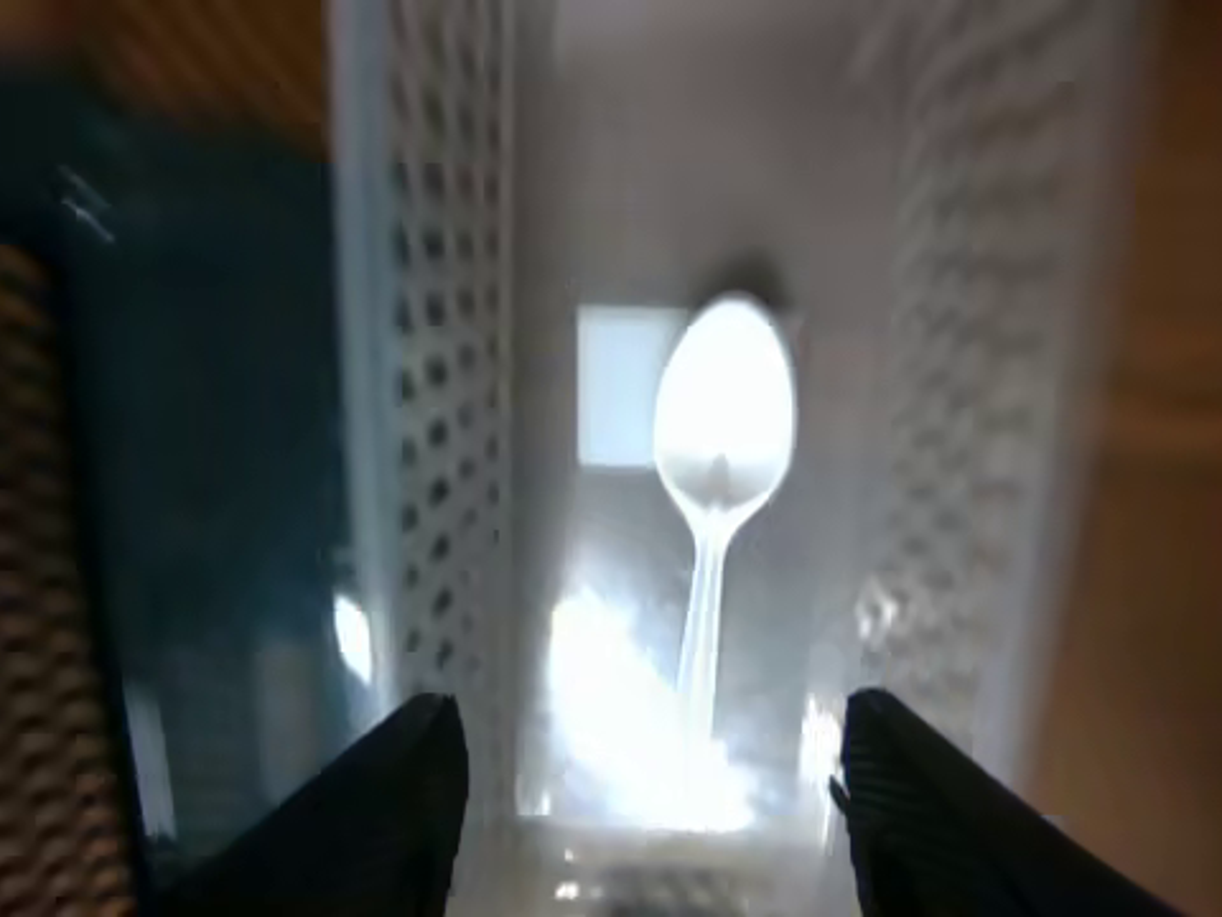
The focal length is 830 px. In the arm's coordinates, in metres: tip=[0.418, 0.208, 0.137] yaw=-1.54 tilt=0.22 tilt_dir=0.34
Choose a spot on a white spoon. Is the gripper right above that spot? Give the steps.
White spoon: at (724, 424)
Going straight down, the gripper lands at: (677, 462)
Gap right in the picture ≈ 0.013 m
Gap up in the picture ≈ 0.012 m
Picture right, in the arm's axes = (cos(yaw), sin(yaw)) = (cos(-1.54), sin(-1.54)) = (0.031, -1.000)
Picture up, in the arm's axes = (-sin(yaw), cos(yaw)) = (1.000, 0.031)
Move = gap right * picture right + gap up * picture up = 0.013 * (0.031, -1.000) + 0.012 * (1.000, 0.031) = (0.012, -0.013) m
Target = tip + move = (0.418, 0.208) + (0.012, -0.013) = (0.430, 0.195) m
Distance to move = sqrt(0.012^2 + (-0.013)^2) = 0.018 m
Lined up (within 0.02 m)? 0.018 < 0.02, so yes
